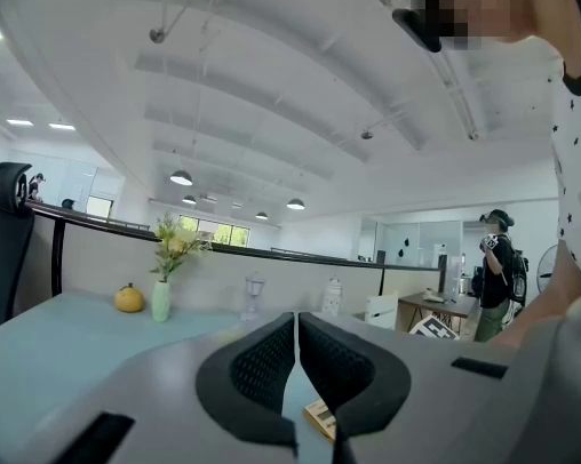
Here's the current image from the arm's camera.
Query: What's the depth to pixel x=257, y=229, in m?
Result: 5.43 m
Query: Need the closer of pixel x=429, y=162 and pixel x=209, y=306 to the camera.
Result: pixel x=209, y=306
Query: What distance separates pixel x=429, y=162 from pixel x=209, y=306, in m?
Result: 4.43 m
